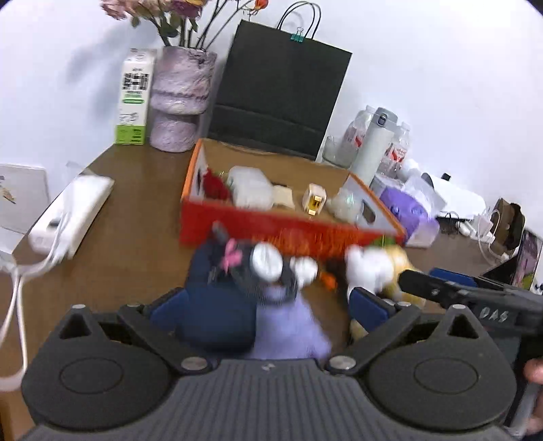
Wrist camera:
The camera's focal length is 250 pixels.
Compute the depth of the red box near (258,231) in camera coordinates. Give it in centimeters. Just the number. 29.7
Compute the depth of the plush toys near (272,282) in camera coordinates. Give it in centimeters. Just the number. 28.1
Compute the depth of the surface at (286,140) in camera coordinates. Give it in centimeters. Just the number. 54.0
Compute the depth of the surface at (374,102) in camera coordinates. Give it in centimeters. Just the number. 60.1
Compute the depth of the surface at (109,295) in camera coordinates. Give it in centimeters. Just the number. 21.4
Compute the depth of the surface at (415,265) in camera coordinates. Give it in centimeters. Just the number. 42.6
